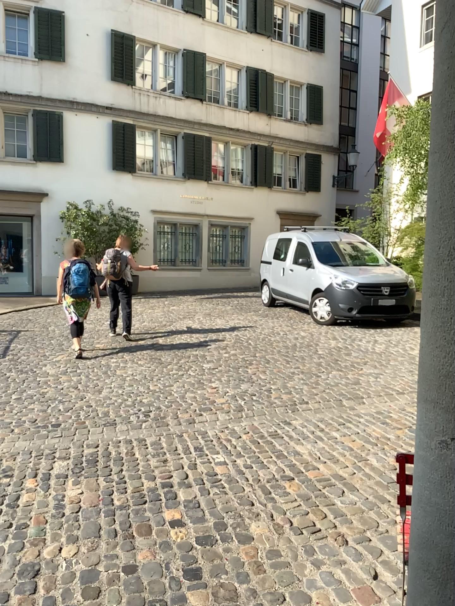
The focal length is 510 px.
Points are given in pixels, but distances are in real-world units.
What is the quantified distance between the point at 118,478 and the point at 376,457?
1.74 m

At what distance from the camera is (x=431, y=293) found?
3.72 ft

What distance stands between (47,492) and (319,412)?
7.75ft

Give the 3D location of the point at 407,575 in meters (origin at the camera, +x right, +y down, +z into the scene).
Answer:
(0.43, 0.66, 1.22)

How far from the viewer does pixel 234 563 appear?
234cm

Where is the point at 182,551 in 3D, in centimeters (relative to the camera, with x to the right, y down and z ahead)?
(-22, 121, 244)

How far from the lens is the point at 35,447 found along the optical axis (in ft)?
12.2

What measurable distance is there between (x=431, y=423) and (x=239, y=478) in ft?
7.50

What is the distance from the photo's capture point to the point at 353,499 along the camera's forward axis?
114 inches

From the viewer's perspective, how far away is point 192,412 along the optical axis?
451 cm

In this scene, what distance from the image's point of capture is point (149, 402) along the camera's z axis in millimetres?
4742

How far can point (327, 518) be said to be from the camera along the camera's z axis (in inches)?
106

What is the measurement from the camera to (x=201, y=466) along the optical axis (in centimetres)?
342

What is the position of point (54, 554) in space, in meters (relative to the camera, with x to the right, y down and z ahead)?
(-0.84, 1.22, 2.44)

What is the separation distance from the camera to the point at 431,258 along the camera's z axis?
113 cm

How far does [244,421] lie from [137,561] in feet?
6.54
